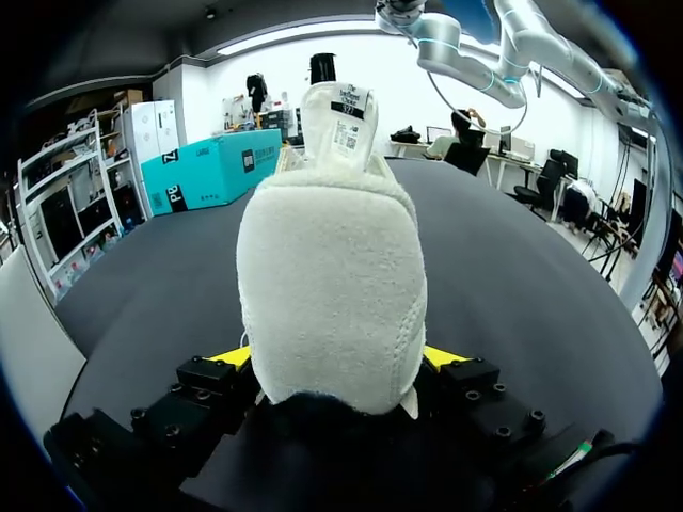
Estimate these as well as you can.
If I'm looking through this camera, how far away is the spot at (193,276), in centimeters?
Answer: 22.0 centimeters
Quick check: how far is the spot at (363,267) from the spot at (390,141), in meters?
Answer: 3.009 meters
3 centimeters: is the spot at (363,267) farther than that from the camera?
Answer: yes
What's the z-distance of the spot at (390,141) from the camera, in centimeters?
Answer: 255.3 centimeters
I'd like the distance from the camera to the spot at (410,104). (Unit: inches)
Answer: 94.0 inches
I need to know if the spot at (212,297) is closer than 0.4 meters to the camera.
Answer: yes
